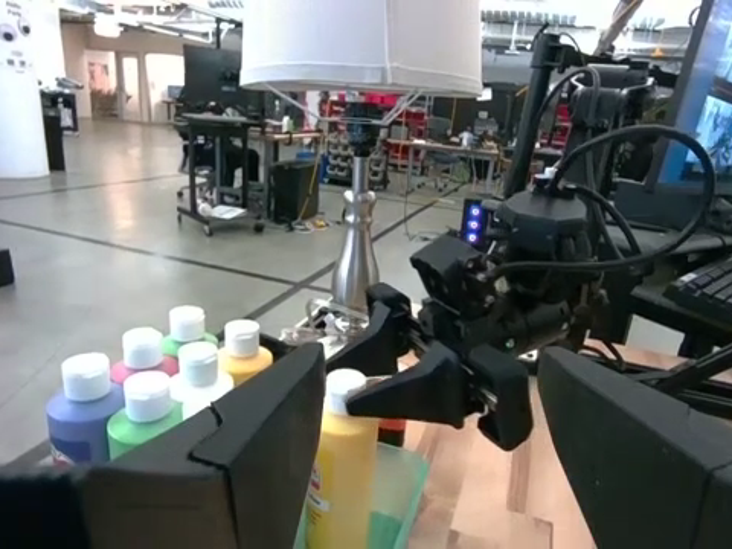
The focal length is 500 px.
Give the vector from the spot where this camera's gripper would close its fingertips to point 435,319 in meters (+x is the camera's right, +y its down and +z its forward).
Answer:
(0.037, 0.013, 0.257)

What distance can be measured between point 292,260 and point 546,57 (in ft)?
9.412

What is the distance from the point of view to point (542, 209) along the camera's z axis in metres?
0.356

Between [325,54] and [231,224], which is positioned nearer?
[325,54]

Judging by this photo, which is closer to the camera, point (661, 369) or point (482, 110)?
point (661, 369)

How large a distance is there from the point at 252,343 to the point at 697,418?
364 mm

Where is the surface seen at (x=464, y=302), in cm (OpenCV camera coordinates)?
(7.0, 2.0, 34.7)

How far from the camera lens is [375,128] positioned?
21.42 inches

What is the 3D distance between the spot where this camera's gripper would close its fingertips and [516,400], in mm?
212

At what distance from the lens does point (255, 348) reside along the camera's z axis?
405 mm

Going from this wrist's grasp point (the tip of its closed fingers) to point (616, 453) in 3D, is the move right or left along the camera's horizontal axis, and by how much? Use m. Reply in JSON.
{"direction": "right", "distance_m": 0.024}

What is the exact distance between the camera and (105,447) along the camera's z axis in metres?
0.329

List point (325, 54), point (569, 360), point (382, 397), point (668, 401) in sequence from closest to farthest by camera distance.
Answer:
1. point (668, 401)
2. point (569, 360)
3. point (382, 397)
4. point (325, 54)

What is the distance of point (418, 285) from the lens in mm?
3471

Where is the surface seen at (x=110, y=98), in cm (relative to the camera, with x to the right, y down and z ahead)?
(-317.3, -219.3, 627.4)

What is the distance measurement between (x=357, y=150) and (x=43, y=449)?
1.732m

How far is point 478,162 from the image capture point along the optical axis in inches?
238.71

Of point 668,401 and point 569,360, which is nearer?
point 668,401

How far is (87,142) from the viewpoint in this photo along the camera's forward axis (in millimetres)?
6727

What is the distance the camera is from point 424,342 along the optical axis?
38.6 cm

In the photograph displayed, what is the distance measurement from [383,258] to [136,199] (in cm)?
286.8

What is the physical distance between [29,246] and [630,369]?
401.7 centimetres

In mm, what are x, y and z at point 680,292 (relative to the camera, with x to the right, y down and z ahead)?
(542, 30, 820)

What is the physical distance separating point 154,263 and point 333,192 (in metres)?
2.690

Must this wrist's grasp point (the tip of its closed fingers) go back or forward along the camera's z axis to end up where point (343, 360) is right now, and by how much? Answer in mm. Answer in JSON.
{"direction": "forward", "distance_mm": 269}

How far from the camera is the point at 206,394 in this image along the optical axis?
355 mm

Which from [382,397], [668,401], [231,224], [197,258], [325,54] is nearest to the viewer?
[668,401]
